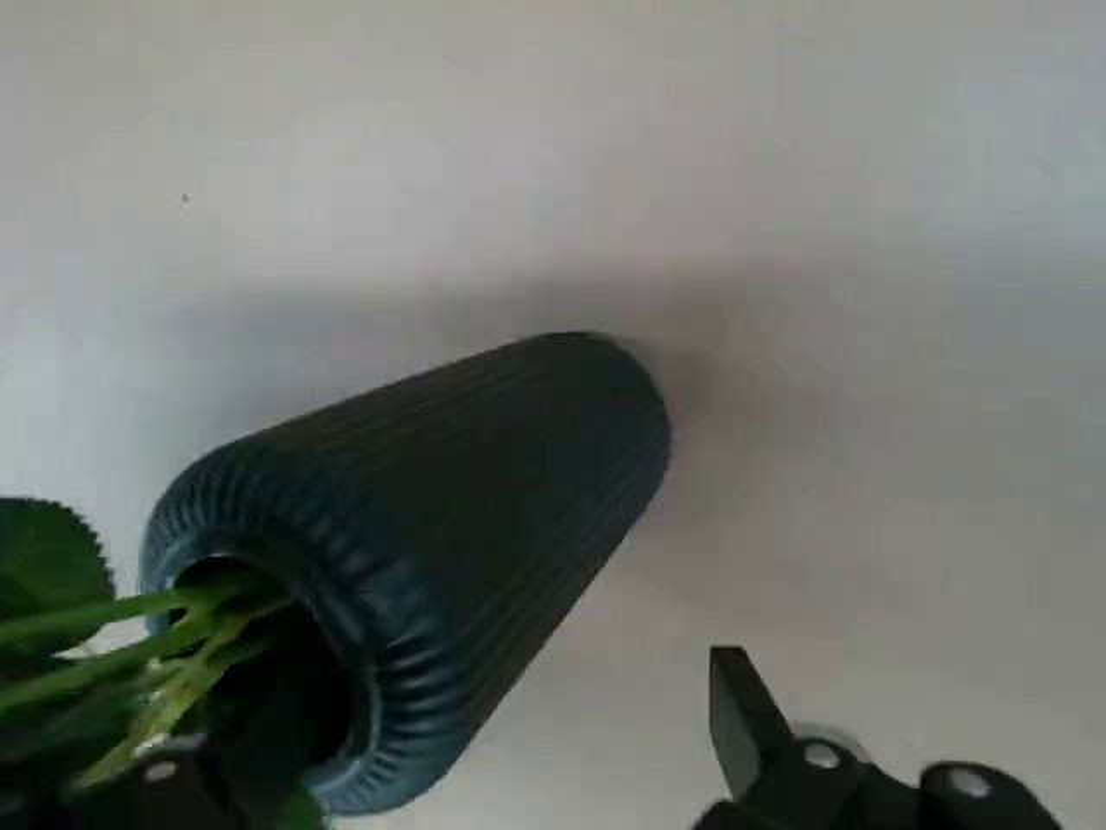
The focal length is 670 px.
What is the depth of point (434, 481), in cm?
15.9
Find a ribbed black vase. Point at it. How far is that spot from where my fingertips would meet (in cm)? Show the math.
Where the fingertips would meet: pixel (518, 652), depth ≈ 15.6 cm
Ribbed black vase: pixel (439, 510), depth ≈ 15.4 cm
Ahead = object depth − fingertip depth = 15.4 − 15.6 = -0.2 cm
Right of the fingertips ≈ -1.8 cm
Down from the fingertips ≈ -3.3 cm
Distance = √(ahead² + right² + down²) = √((-0.2)² + (-1.8)² + (-3.3)²) = 3.8 cm
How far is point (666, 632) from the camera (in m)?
0.330
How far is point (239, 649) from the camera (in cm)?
14.4
